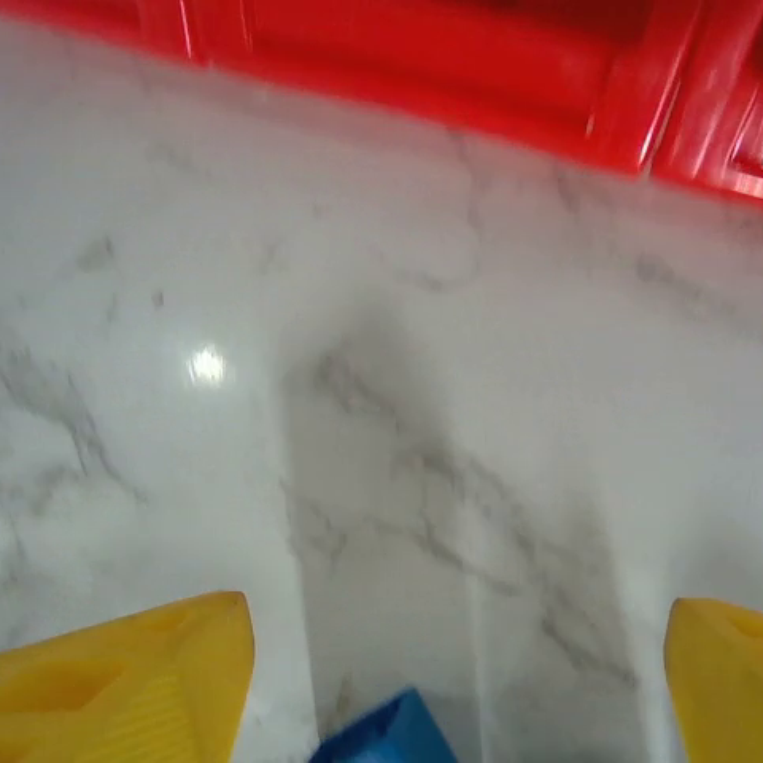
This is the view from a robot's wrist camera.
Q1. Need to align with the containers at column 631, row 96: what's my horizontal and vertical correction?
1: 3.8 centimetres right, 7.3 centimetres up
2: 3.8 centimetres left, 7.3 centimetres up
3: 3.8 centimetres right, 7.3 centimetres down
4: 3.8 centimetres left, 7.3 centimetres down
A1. 1: 3.8 centimetres right, 7.3 centimetres up

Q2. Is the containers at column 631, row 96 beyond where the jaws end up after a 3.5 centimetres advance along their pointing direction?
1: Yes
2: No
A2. 1: Yes

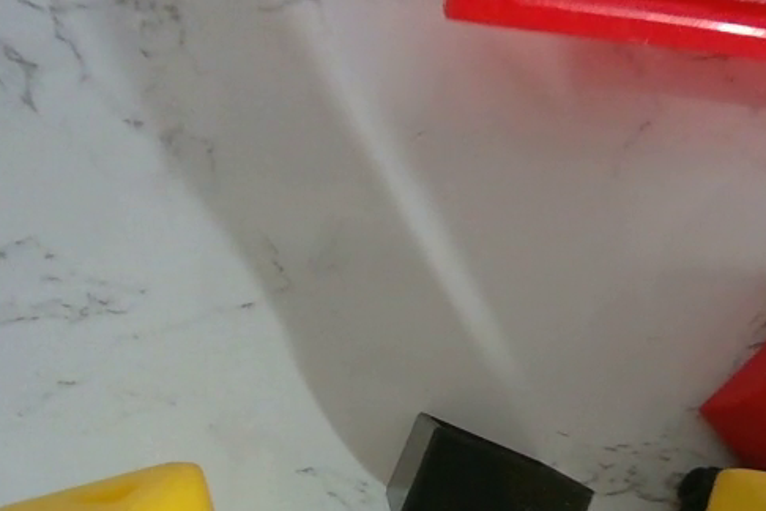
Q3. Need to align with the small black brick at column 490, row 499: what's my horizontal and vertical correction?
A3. 0.5 centimetres right, 1.0 centimetres down

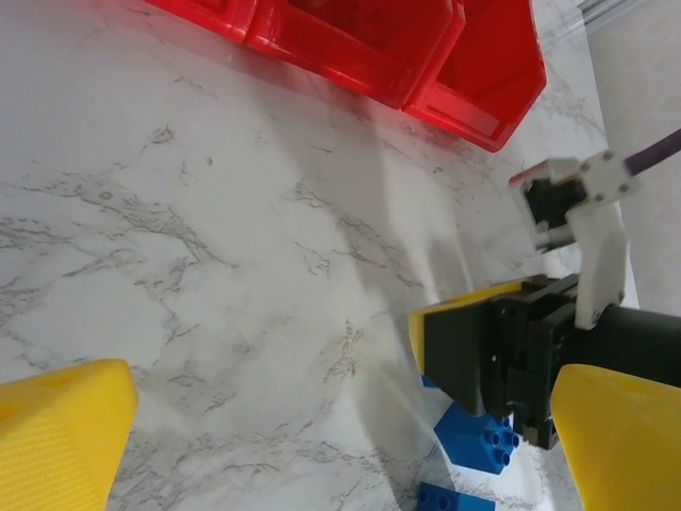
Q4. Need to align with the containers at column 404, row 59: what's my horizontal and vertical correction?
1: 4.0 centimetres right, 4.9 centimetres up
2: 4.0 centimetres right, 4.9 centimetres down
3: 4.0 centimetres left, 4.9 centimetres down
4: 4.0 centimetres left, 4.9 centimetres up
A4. 1: 4.0 centimetres right, 4.9 centimetres up

